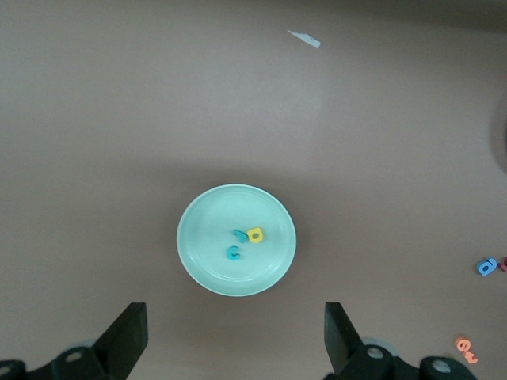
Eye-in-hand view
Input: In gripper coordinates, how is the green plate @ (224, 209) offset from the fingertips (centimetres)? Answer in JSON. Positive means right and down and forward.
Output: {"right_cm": -4.3, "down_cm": -0.4, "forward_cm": 35.6}
